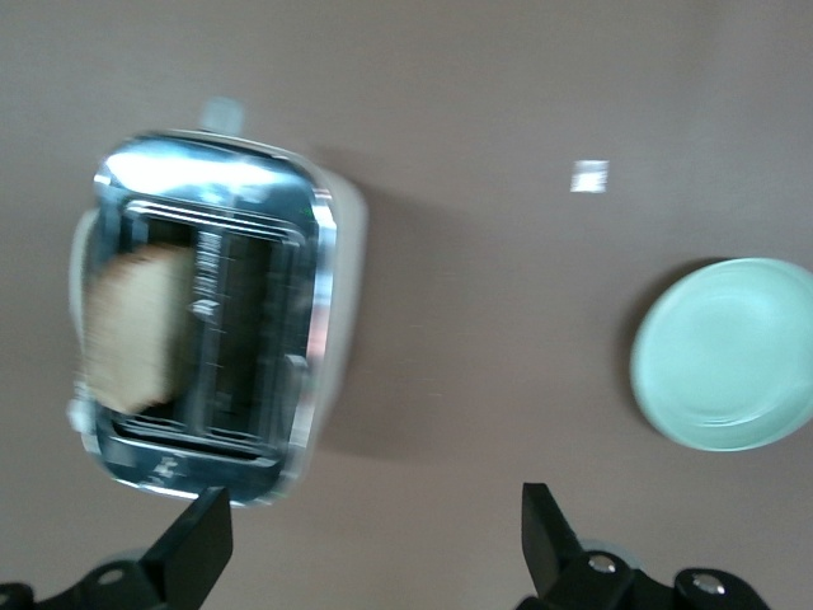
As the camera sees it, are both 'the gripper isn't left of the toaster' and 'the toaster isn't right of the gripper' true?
yes
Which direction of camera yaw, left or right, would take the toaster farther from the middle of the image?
right
